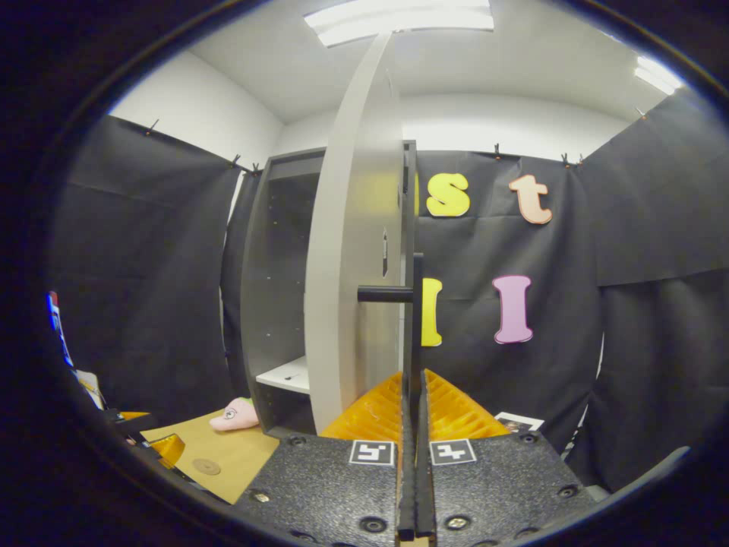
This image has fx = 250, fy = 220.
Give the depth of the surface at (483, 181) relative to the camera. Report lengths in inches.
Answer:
27.0 inches
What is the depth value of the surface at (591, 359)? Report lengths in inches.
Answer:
20.2 inches
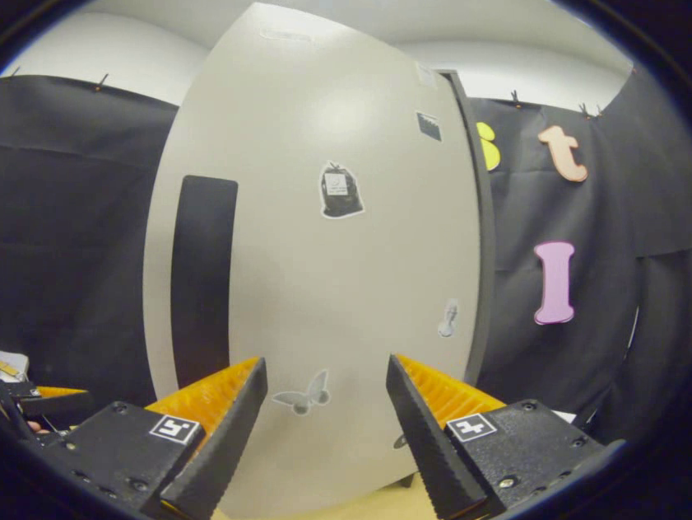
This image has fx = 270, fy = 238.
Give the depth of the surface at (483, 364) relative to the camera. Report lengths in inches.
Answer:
29.1 inches
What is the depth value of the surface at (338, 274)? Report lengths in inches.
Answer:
8.2 inches
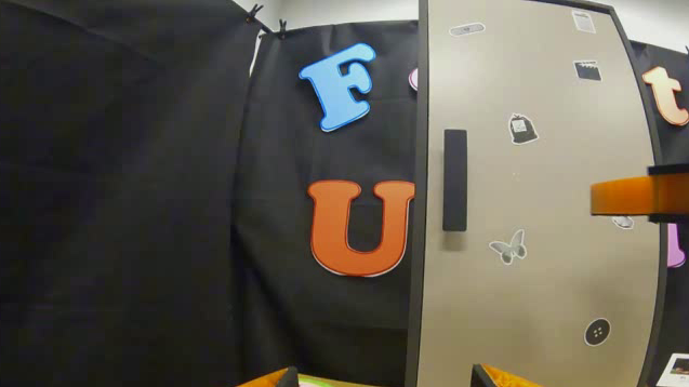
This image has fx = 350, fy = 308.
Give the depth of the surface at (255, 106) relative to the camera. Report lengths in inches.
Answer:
42.9 inches
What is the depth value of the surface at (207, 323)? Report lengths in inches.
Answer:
34.5 inches
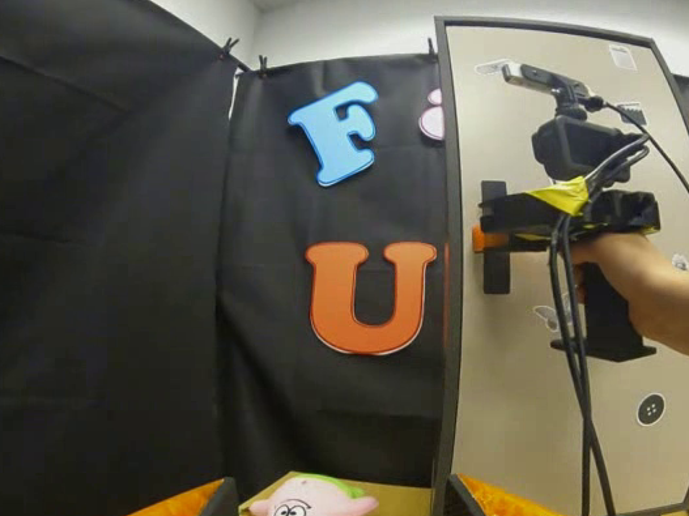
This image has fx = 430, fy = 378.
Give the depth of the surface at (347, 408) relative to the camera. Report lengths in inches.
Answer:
36.0 inches
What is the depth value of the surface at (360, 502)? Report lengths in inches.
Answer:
21.4 inches
